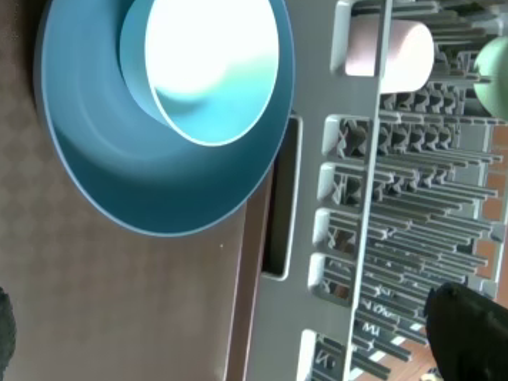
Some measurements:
### Tell me how much farther the gripper must advance to line up with the cup at (200, 50).
27.2 cm.

### Where is the cup at (200, 50) left-right relative to the gripper fingers, and how far?
Left by 1.2 cm.

